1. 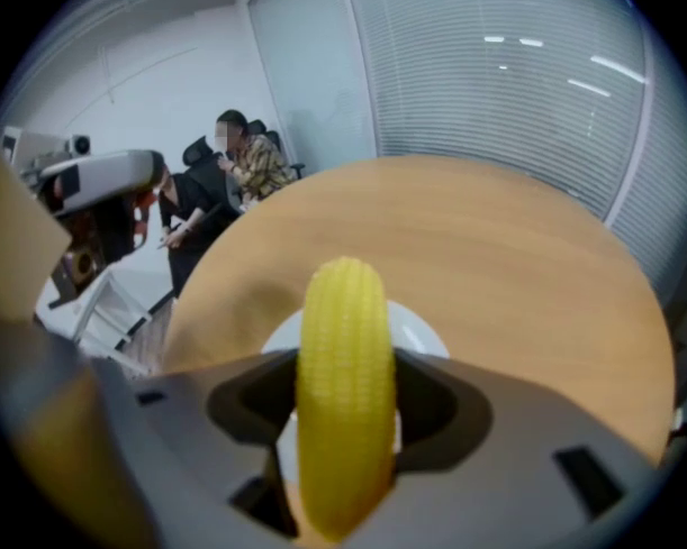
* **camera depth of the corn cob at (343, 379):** 7.1 cm.
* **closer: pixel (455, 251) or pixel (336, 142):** Pixel (455, 251).
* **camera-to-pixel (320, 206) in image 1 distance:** 33.9 cm.
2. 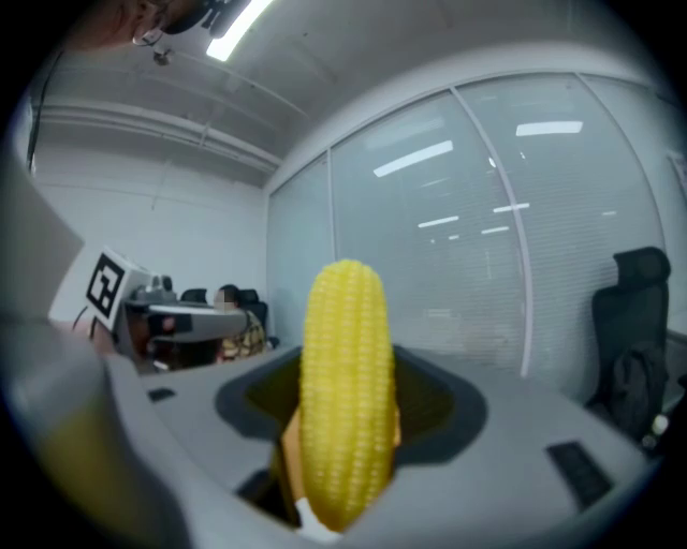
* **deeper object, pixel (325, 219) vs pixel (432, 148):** Pixel (325, 219).
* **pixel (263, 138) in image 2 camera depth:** 194.7 cm.
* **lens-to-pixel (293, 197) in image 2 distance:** 156.4 cm.
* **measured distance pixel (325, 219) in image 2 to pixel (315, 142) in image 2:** 94.7 cm.
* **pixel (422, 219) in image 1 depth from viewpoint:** 24.2 cm.
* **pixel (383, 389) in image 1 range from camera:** 7.0 cm.
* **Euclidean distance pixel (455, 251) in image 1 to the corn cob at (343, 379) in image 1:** 19.3 cm.
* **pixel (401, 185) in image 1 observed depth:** 34.5 cm.
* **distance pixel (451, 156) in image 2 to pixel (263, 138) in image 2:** 268.1 cm.
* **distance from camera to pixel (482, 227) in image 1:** 20.5 cm.
